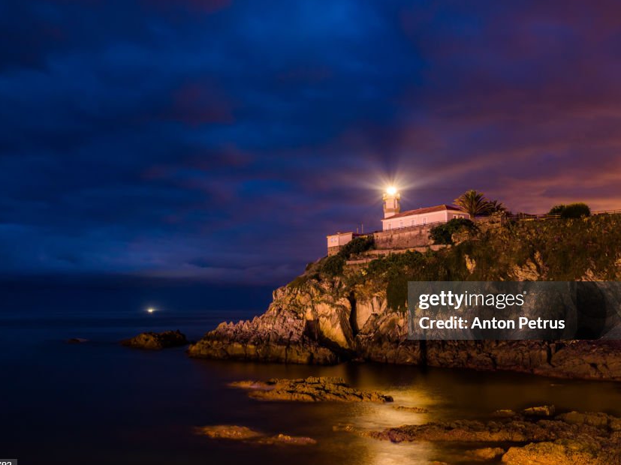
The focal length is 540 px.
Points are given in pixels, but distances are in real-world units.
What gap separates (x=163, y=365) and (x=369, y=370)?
65.5 ft

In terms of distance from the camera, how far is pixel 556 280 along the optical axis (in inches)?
1817

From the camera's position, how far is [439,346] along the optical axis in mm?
48519

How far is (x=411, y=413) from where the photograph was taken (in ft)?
94.6

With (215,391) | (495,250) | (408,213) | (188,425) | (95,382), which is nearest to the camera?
(188,425)

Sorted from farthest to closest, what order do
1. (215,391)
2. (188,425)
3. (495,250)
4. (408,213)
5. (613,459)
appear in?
(408,213)
(495,250)
(215,391)
(188,425)
(613,459)

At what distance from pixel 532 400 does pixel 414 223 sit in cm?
3807

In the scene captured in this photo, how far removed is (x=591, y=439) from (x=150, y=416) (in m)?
22.3

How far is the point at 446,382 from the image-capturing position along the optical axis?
39029mm

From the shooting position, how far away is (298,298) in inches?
2342

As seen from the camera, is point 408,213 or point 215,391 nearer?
point 215,391

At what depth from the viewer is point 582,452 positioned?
19254 mm

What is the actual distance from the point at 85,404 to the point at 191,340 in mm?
44094

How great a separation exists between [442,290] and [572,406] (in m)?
24.2

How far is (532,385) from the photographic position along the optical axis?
3627cm

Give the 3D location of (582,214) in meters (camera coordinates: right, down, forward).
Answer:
(26.71, -1.72, 52.36)

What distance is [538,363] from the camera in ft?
137

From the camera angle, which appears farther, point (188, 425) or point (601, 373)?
point (601, 373)

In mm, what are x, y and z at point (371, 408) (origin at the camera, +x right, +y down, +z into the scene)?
(3378, 9730, 30068)

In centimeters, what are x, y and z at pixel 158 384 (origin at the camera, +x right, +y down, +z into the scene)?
(-1135, 1142, 4151)

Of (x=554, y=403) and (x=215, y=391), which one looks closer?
(x=554, y=403)

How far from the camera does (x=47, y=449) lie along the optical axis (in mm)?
24616

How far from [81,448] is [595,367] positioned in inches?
1327
